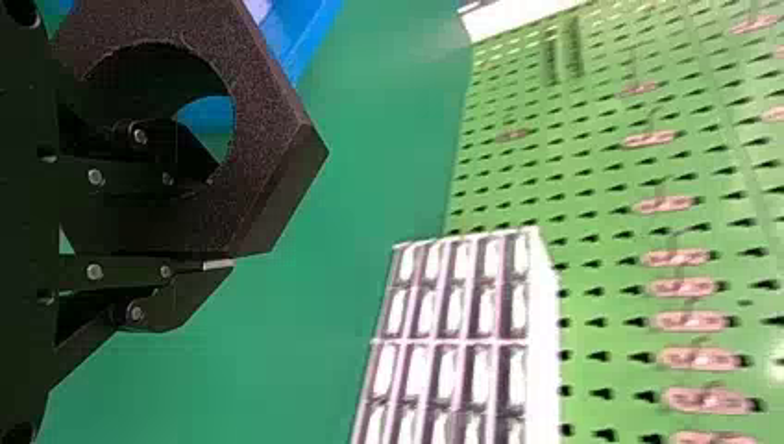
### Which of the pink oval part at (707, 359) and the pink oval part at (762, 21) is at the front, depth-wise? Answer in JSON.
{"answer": "pink oval part at (707, 359)"}

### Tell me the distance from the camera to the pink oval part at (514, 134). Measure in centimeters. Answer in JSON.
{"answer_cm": 89.5}

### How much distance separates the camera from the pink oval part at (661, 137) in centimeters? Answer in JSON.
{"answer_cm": 70.4}

